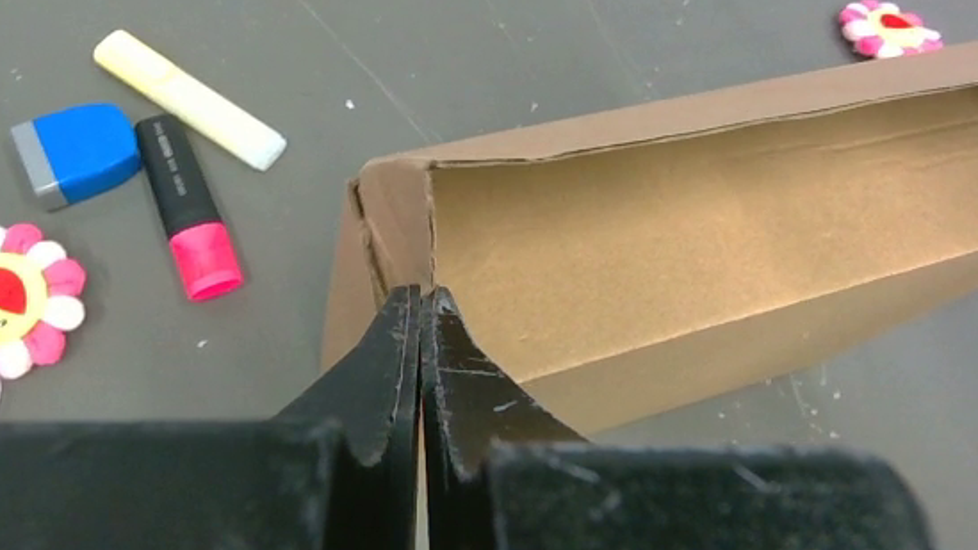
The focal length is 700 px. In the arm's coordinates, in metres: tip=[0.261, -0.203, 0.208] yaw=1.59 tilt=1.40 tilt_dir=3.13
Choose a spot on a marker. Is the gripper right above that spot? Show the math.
Marker: pixel (203, 253)
Where the gripper would land: (421, 304)
Error right in the image ≈ -0.074 m
Error up in the image ≈ 0.091 m
Image right, in the arm's axes = (cos(yaw), sin(yaw)) = (cos(1.59), sin(1.59)) = (-0.019, 1.000)
Image up, in the arm's axes = (-sin(yaw), cos(yaw)) = (-1.000, -0.019)
Move = error right × image right + error up × image up = -0.074 × (-0.019, 1.000) + 0.091 × (-1.000, -0.019) = (-0.090, -0.076) m
Goal = tip + move = (0.261, -0.203) + (-0.090, -0.076) = (0.171, -0.279) m
Length of the move = √((-0.090)² + (-0.076)²) = 0.118 m
Lined up (within 0.02 m)? 0.118 ≥ 0.02, so no
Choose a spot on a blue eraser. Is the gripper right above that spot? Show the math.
Blue eraser: pixel (77, 152)
Where the gripper would land: (421, 304)
Error right in the image ≈ -0.142 m
Error up in the image ≈ 0.138 m
Image right, in the arm's axes = (cos(yaw), sin(yaw)) = (cos(1.59), sin(1.59)) = (-0.019, 1.000)
Image up, in the arm's axes = (-sin(yaw), cos(yaw)) = (-1.000, -0.019)
Move = error right × image right + error up × image up = -0.142 × (-0.019, 1.000) + 0.138 × (-1.000, -0.019) = (-0.135, -0.145) m
Goal = tip + move = (0.261, -0.203) + (-0.135, -0.145) = (0.126, -0.348) m
Length of the move = √((-0.135)² + (-0.145)²) = 0.198 m
Lined up (within 0.02 m)? 0.198 ≥ 0.02, so no
